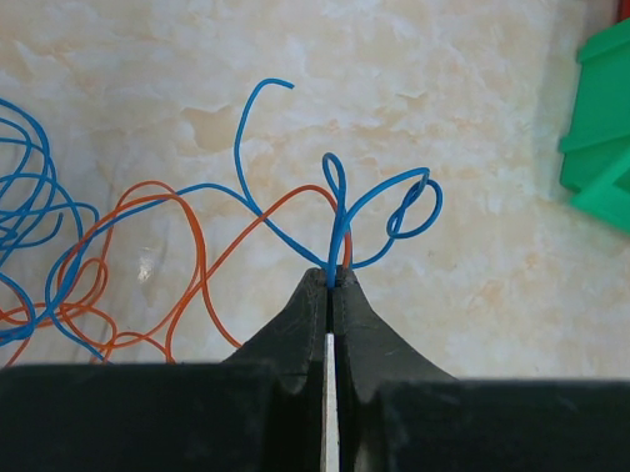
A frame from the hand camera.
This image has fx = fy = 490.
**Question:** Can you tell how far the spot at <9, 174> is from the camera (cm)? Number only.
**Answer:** 25.3

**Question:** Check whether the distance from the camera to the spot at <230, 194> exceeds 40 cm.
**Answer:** no

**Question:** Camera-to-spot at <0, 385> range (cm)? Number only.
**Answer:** 3.5

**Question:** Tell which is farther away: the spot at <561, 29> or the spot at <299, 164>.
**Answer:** spot at <561, 29>

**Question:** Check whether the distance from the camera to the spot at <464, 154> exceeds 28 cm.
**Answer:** yes

